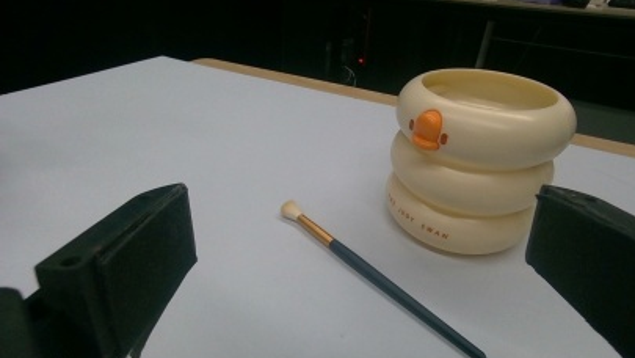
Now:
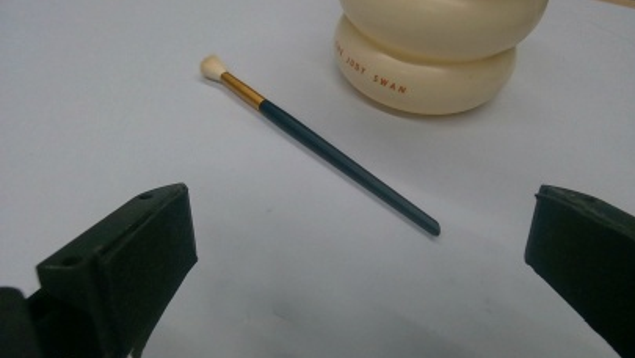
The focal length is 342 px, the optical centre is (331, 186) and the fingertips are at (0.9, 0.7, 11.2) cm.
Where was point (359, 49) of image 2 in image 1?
[409, 203]
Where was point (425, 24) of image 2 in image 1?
[461, 192]
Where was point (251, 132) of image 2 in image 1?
[323, 266]
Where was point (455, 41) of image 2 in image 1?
[485, 203]
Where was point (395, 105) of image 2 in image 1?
[438, 246]
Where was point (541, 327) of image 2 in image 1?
out of view
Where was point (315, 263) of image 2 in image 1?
out of view
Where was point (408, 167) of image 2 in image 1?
[453, 300]
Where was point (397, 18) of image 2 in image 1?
[440, 186]
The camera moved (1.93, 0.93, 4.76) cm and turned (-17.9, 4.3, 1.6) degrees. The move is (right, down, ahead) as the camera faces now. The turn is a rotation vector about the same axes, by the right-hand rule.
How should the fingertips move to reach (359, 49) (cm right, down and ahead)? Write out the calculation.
Same point in image 1: (409, 203)
Lens distortion: small
Corrected for the turn = (409, 203) rotated by (17.9, -4.3, -1.6) degrees = (383, 93)
Shift in y = 93 - 49 = 44 px
Pixels from centre = 93 - 186 = -93 px
Depth = (focal length * move down - pixels from centre * move ahead) / shift = (342 * 0.93 - (-93) * 4.76) / 44 = (318.06 - (-442.68)) / 44 = 760.74 / 44 = 17.3 cm
Right of the camera = (x - centre x) * depth / focal length = (359 - 331) * 17.3 / 342 = 1.4 cm
Down from the camera = (y - centre y) * depth / focal length = (49 - 186) * 17.3 / 342 = -6.9 cm
From the fingertips = (right, down, depth) - fingertips = (1.4, -6.9, 17.3) - (0.9, 0.7, 11.2) = (0.5, -7.6, 6.1) cm
Between the fingers? no
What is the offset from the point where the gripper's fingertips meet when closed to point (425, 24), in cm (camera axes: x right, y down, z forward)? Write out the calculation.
Same point in image 1: (461, 192)
Lens distortion: small
Corrected for the turn = (461, 192) rotated by (17.9, -4.3, -1.6) degrees = (436, 80)
Shift in y = 80 - 24 = 56 px
Pixels from centre = 80 - 186 = -106 px
Depth = (focal length * move down - pixels from centre * move ahead) / shift = (342 * 0.93 - (-106) * 4.76) / 56 = (318.06 - (-504.56)) / 56 = 822.62 / 56 = 14.7 cm
Right of the camera = (x - centre x) * depth / focal length = (425 - 331) * 14.7 / 342 = 4.0 cm
Down from the camera = (y - centre y) * depth / focal length = (24 - 186) * 14.7 / 342 = -7.0 cm
From the fingertips = (right, down, depth) - fingertips = (4.0, -7.0, 14.7) - (0.9, 0.7, 11.2) = (3.1, -7.7, 3.5) cm
Between the fingers? no
